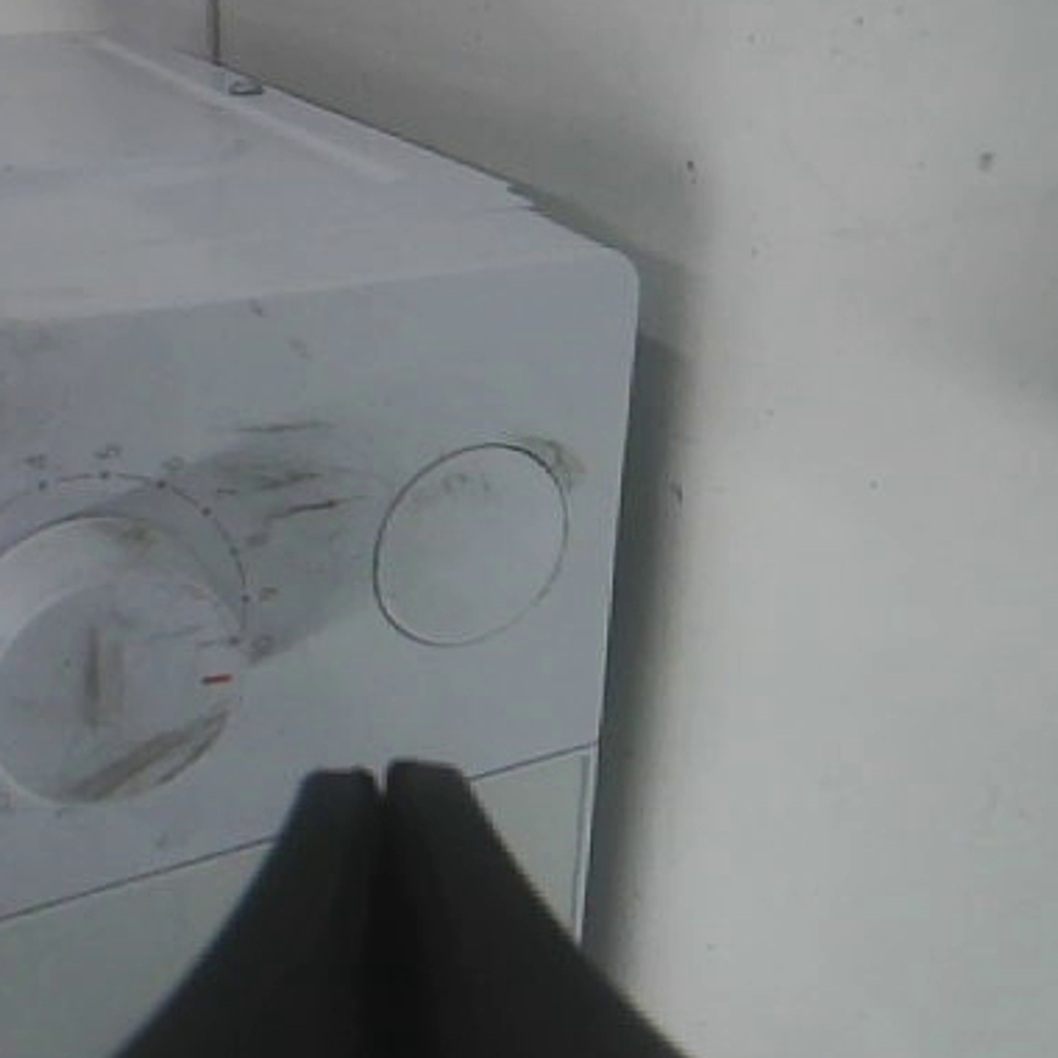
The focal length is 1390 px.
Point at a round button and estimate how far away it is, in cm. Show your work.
Pixel: (469, 541)
Endpoints: (393, 624), (546, 470)
Apparent span = √((546 - 393)² + (624 - 470)²) = 217 px
Actual span ≈ 3.6 cm
Distance = focal length · actual span / apparent span = 1390 · 3.6 / 217 = 23.1 cm
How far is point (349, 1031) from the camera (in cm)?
7.8
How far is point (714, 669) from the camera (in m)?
0.25
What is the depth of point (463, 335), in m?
0.21
